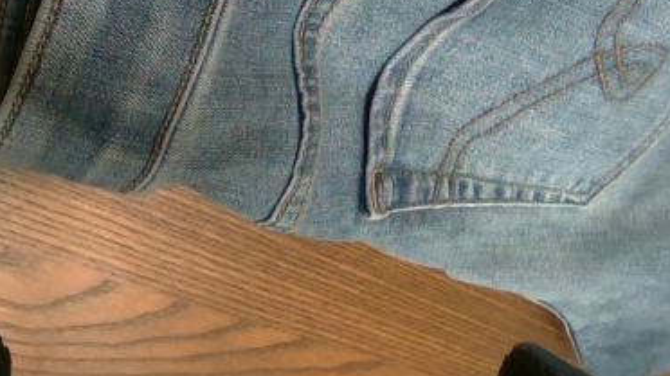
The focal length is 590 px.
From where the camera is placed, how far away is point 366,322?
278mm

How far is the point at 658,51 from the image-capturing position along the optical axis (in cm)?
25.2

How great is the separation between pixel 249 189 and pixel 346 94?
49 millimetres

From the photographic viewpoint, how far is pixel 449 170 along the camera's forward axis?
240mm

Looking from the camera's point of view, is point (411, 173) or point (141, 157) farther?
point (411, 173)

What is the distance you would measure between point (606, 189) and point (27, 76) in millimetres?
250

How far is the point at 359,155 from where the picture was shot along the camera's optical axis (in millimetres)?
220

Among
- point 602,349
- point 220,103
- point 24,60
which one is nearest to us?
point 24,60

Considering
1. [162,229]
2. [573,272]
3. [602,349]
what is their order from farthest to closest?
[602,349] → [573,272] → [162,229]

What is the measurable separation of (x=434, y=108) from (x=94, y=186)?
0.126m

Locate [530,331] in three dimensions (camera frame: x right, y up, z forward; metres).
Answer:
(0.101, -0.075, 0.329)

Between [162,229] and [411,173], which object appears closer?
[162,229]

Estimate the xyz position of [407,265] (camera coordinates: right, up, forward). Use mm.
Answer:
(31, -34, 270)

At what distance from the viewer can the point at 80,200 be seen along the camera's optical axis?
19.4 cm

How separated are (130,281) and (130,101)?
75mm

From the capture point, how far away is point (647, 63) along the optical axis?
0.829ft

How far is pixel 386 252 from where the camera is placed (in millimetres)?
260

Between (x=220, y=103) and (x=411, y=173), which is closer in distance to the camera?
(x=220, y=103)

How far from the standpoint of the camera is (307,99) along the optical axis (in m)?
0.202

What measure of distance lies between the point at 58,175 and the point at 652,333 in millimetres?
340

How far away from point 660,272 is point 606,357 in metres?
0.064

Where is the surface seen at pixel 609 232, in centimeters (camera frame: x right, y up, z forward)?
(13.2, -2.1, 30.5)

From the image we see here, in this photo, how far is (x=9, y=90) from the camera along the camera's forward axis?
0.163 metres
